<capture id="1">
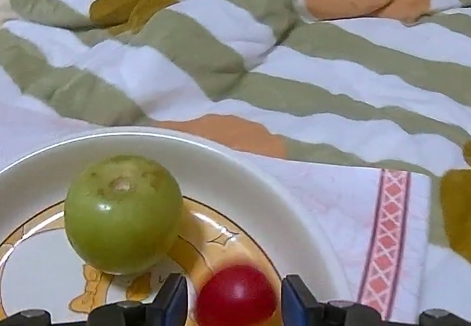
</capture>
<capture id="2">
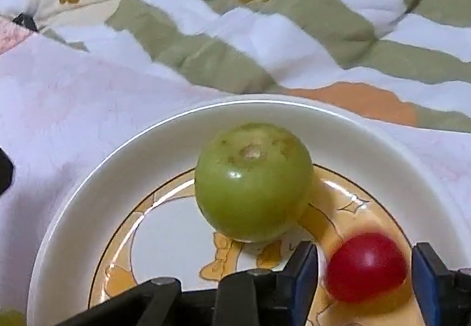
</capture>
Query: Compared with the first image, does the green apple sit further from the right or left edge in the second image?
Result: left
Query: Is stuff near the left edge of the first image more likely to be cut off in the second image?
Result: no
